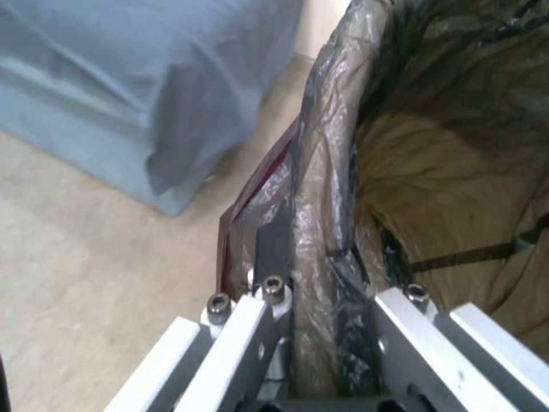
<question>Say whether the point at (x=63, y=90) is located less than 7 inches from the camera that shot this.</question>
<answer>Nope.</answer>
<question>Work out which of the point at (x=192, y=51) and the point at (x=206, y=208) is closer to the camera.</question>
<answer>point at (x=192, y=51)</answer>
<question>Which is farther from the spot the photo was taken from, the point at (x=115, y=59) or the point at (x=215, y=213)?</question>
<answer>point at (x=215, y=213)</answer>
<question>Can you tell how far the point at (x=31, y=270) is from the camera in inches? Round it. Just the number.</question>
<answer>18</answer>
<question>Could you tell me how far apart the point at (x=115, y=59) and the point at (x=192, y=51) really are in inches? Round it. Just the number.</question>
<answer>4</answer>
<question>Depth estimate for the point at (x=182, y=240), please. Give it in inches. Round it. Just the number.</question>
<answer>22</answer>
